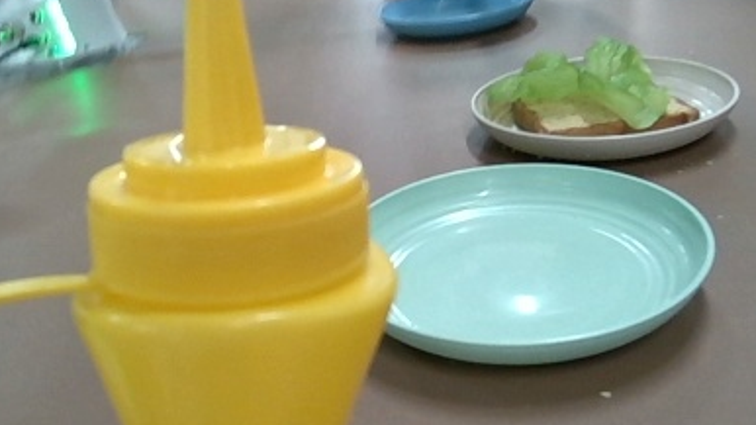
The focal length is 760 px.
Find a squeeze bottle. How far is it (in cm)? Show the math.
Position in the image: (234, 306)
Opposite edges: (92, 281), (367, 367)
Span in pixels = √((367 - 92)² + (367 - 281)²) = 288 px
Actual span ≈ 3.9 cm
Depth = focal length · actual span / span in pixels = 760 · 3.9 / 288 = 10.3 cm
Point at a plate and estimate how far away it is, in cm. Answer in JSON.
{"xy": [529, 263], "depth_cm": 42.6}
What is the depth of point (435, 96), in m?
0.72
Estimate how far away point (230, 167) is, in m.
0.10
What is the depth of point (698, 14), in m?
0.84
